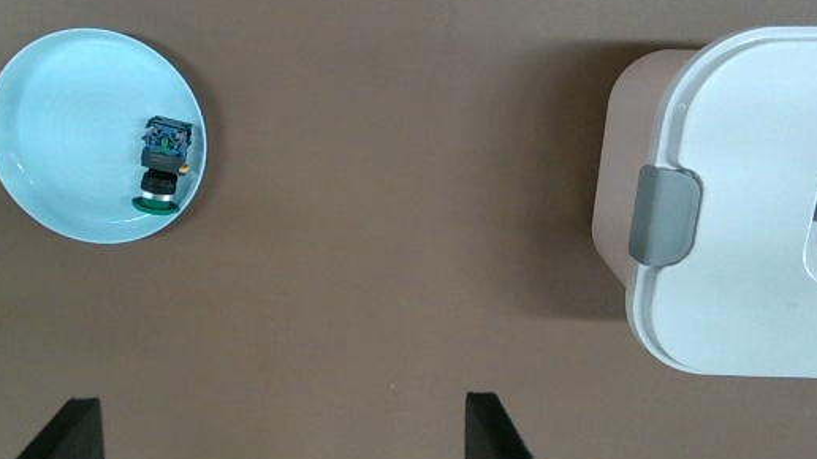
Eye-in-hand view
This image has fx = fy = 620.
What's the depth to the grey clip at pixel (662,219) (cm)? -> ~38.7 centimeters
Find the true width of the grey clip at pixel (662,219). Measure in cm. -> ~3.8 centimeters
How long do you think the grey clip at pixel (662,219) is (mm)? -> ~66 millimeters
